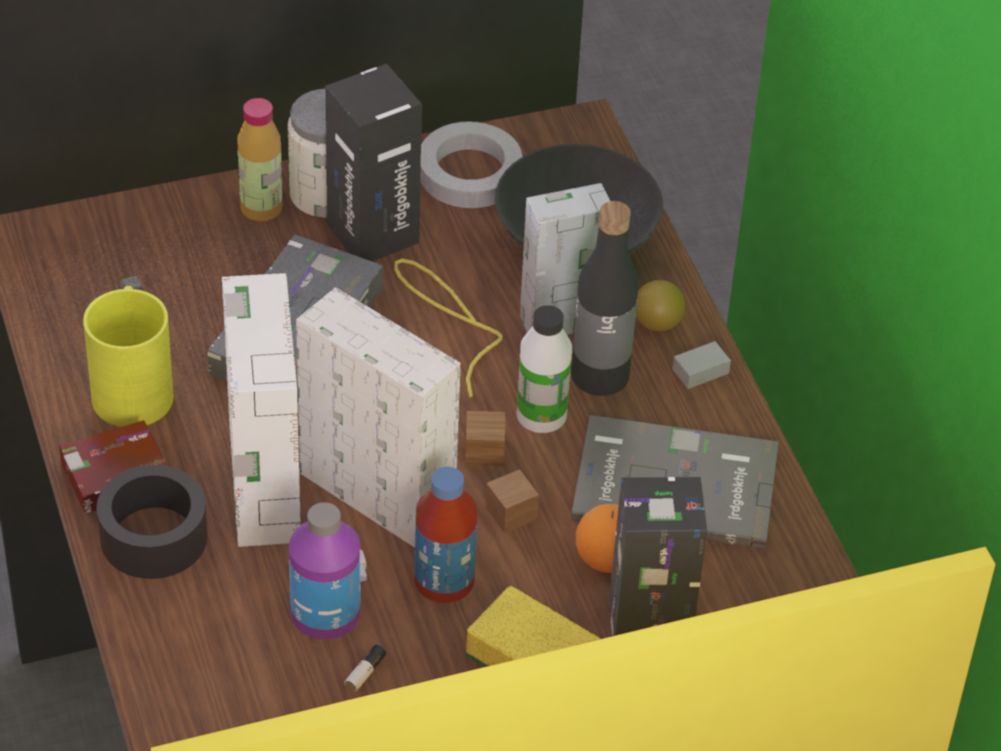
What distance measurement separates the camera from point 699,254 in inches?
171.59

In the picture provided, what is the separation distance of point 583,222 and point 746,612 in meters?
0.578

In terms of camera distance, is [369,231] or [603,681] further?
[369,231]

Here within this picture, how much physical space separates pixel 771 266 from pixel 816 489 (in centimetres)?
27.3

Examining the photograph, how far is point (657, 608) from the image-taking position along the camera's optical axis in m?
2.605

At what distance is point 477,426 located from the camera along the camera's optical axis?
2.791 meters

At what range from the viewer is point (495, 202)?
2993mm

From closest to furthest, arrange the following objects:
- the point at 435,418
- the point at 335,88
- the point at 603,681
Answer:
the point at 603,681
the point at 435,418
the point at 335,88

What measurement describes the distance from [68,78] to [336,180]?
1.126ft

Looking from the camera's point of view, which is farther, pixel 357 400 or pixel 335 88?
pixel 335 88

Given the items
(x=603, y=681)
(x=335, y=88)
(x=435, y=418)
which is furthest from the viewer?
(x=335, y=88)

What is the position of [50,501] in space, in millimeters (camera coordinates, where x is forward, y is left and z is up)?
(3558, 570, -160)

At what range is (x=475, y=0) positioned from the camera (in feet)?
10.448

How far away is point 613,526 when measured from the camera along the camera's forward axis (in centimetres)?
268.0

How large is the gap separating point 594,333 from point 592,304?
38 millimetres

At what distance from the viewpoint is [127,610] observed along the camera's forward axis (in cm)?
266.6

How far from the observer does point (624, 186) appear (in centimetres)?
305.6

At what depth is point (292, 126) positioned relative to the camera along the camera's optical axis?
117.27 inches

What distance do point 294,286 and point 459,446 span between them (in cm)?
25.6

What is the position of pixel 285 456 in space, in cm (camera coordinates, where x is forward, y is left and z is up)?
(263.6, 20.1, -7.5)

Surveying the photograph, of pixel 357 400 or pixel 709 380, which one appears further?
pixel 709 380

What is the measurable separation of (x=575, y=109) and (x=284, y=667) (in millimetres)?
847

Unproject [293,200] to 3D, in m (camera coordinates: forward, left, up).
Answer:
(3.048, 0.225, 0.190)
